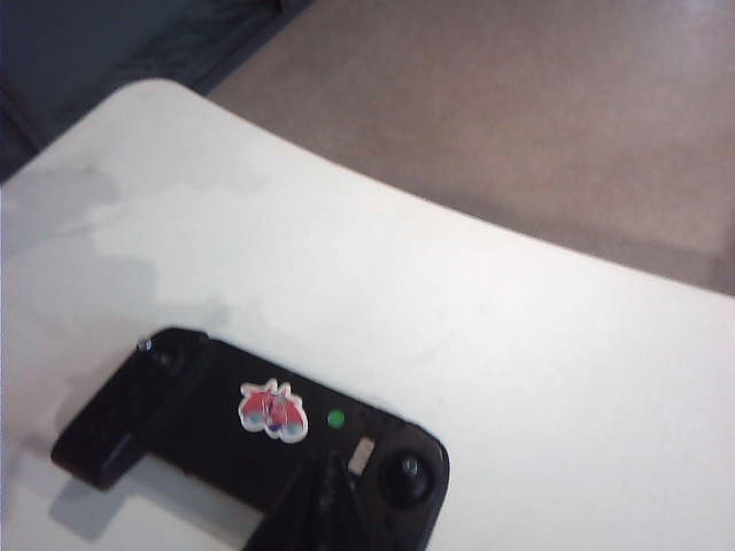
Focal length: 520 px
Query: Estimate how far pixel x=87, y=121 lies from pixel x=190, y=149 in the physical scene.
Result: 12.6 cm
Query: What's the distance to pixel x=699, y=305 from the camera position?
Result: 36.8 cm
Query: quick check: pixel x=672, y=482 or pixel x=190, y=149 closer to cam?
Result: pixel x=672, y=482
